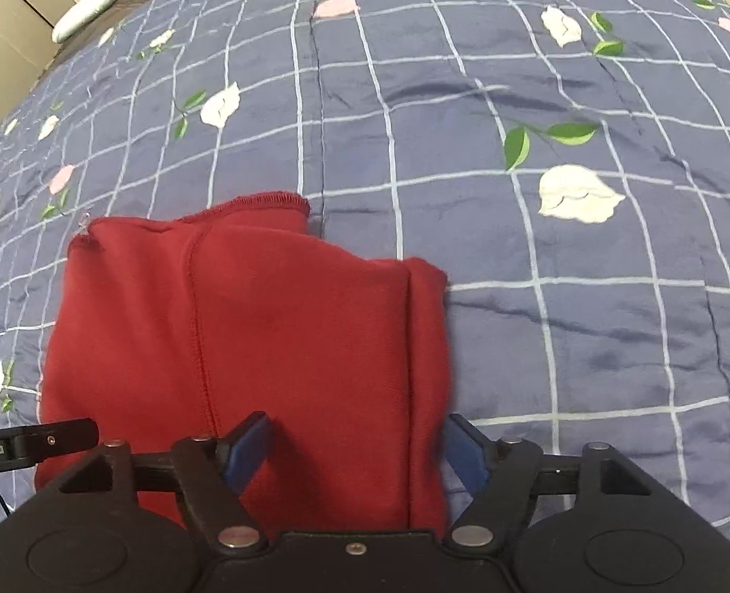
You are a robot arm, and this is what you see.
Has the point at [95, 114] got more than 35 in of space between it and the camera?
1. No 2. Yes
1

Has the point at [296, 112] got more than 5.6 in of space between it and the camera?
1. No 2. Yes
2

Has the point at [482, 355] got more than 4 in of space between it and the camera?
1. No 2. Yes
2

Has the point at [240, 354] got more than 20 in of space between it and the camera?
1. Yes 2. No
2

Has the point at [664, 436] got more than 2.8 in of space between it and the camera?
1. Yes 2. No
1

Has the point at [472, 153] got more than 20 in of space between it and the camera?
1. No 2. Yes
1

